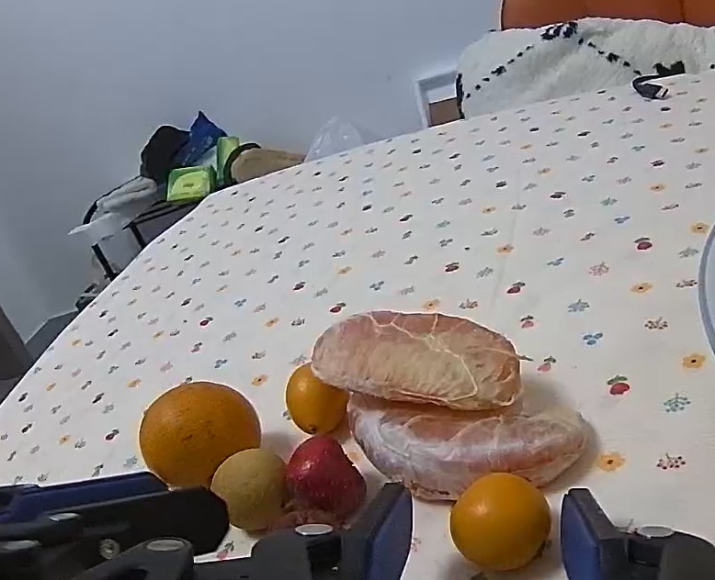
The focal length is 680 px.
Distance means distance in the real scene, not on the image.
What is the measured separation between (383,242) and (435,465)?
201 mm

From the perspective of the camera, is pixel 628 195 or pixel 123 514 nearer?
pixel 123 514

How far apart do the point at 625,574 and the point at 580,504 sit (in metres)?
0.03

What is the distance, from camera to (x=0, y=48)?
210.2 cm

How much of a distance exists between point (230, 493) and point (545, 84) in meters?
0.73

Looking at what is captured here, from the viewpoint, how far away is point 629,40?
2.463ft

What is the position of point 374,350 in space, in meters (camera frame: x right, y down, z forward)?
(0.005, 0.019, 0.216)

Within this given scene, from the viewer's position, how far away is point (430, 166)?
1.485 feet

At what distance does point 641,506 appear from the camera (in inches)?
6.34

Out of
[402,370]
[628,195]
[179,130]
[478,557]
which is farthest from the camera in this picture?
[179,130]

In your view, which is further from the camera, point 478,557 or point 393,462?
point 393,462

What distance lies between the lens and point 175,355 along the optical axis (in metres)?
0.36

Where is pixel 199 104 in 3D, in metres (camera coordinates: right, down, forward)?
(-0.491, -0.561, 2.002)

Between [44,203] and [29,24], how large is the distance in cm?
68.8

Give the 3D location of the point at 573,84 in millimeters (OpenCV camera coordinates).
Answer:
(256, -255, 783)

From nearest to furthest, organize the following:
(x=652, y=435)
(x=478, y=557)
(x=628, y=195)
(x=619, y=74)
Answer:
1. (x=478, y=557)
2. (x=652, y=435)
3. (x=628, y=195)
4. (x=619, y=74)

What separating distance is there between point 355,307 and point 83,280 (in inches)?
98.44

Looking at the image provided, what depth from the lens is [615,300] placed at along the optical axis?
0.24 meters

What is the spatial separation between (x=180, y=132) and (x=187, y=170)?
14.5 centimetres

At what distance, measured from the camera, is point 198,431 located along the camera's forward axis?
0.22m

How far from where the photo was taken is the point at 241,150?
6.217ft

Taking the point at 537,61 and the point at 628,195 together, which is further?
the point at 537,61

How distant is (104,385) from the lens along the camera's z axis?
36.1 centimetres
